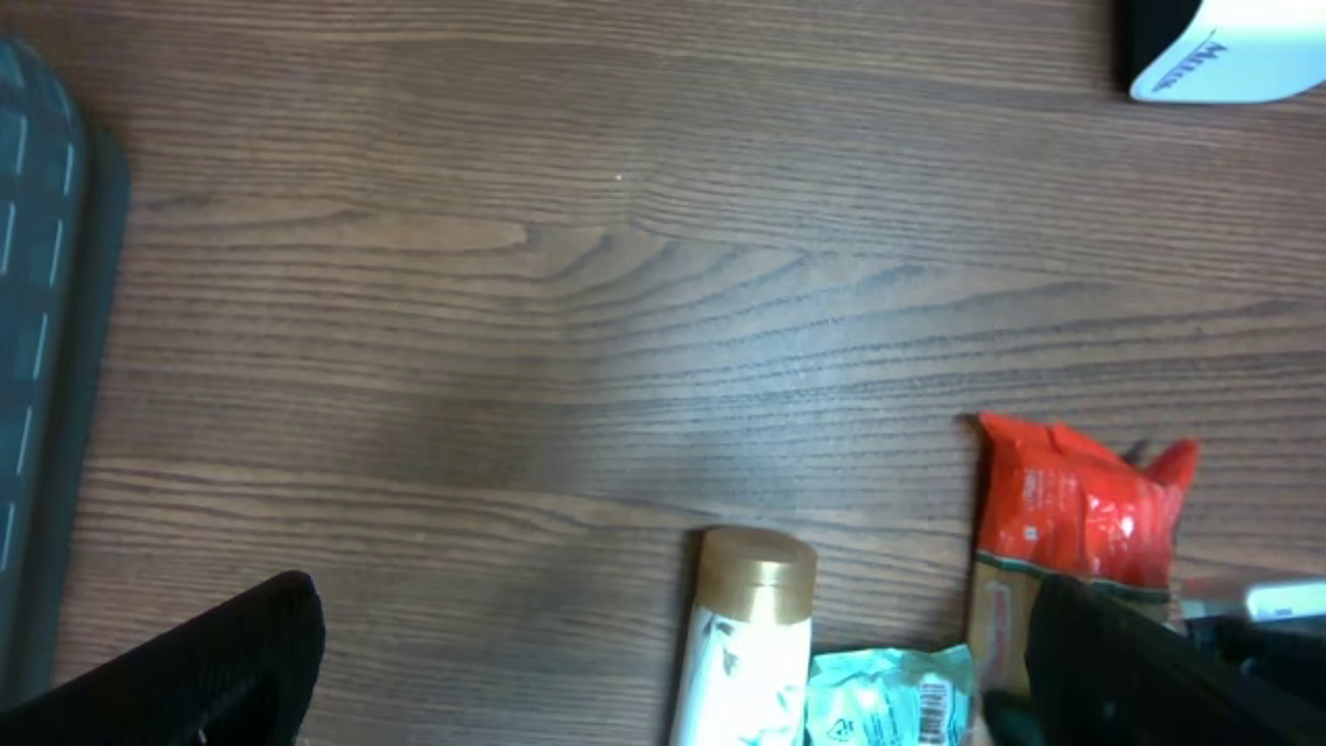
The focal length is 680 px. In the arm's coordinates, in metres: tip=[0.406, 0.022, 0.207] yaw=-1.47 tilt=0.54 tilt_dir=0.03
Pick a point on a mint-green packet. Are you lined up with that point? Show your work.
Mint-green packet: at (885, 695)
Going straight down, the gripper lands at: (641, 487)
Error right in the image ≈ 0.103 m
Error up in the image ≈ -0.084 m
Image right, in the arm's axes = (cos(yaw), sin(yaw)) = (cos(-1.47), sin(-1.47)) = (0.101, -0.995)
Image up, in the arm's axes = (-sin(yaw), cos(yaw)) = (0.995, 0.101)
Move = error right · image right + error up · image up = 0.103 · (0.101, -0.995) + (-0.084) · (0.995, 0.101) = (-0.073, -0.111) m
New position = tip + move = (0.406, 0.022) + (-0.073, -0.111) = (0.333, -0.089) m
Length of the move = √((-0.073)² + (-0.111)²) = 0.133 m
Lined up (within 0.02 m)? 0.133 ≥ 0.02, so no
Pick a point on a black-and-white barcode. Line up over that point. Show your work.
Black-and-white barcode: at (937, 691)
Going straight down, the gripper lands at: (641, 487)
Error right in the image ≈ 0.126 m
Error up in the image ≈ -0.083 m
Image right, in the arm's axes = (cos(yaw), sin(yaw)) = (cos(-1.47), sin(-1.47)) = (0.101, -0.995)
Image up, in the arm's axes = (-sin(yaw), cos(yaw)) = (0.995, 0.101)
Move = error right · image right + error up · image up = 0.126 · (0.101, -0.995) + (-0.083) · (0.995, 0.101) = (-0.070, -0.134) m
New position = tip + move = (0.406, 0.022) + (-0.070, -0.134) = (0.336, -0.112) m
Length of the move = √((-0.070)² + (-0.134)²) = 0.151 m
Lined up to begin with (within 0.02 m)? 0.151 ≥ 0.02, so no
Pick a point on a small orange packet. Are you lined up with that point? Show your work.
Small orange packet: at (1080, 517)
Going straight down, the gripper lands at: (641, 487)
Error right in the image ≈ 0.186 m
Error up in the image ≈ -0.009 m
Image right, in the arm's axes = (cos(yaw), sin(yaw)) = (cos(-1.47), sin(-1.47)) = (0.101, -0.995)
Image up, in the arm's axes = (-sin(yaw), cos(yaw)) = (0.995, 0.101)
Move = error right · image right + error up · image up = 0.186 · (0.101, -0.995) + (-0.009) · (0.995, 0.101) = (0.010, -0.186) m
New position = tip + move = (0.406, 0.022) + (0.010, -0.186) = (0.416, -0.164) m
Length of the move = √(0.010² + (-0.186)²) = 0.186 m
Lined up (within 0.02 m)? 0.186 ≥ 0.02, so no
